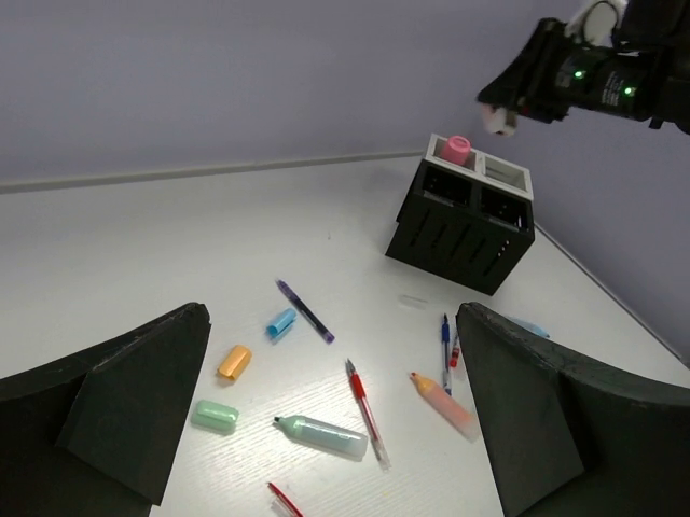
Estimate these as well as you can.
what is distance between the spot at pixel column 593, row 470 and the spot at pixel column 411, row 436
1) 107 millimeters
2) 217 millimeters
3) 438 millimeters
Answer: 3)
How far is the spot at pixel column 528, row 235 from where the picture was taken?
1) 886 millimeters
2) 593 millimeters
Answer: 2)
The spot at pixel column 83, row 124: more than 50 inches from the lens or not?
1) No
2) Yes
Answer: 1)
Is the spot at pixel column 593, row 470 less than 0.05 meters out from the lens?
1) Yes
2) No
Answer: 2)
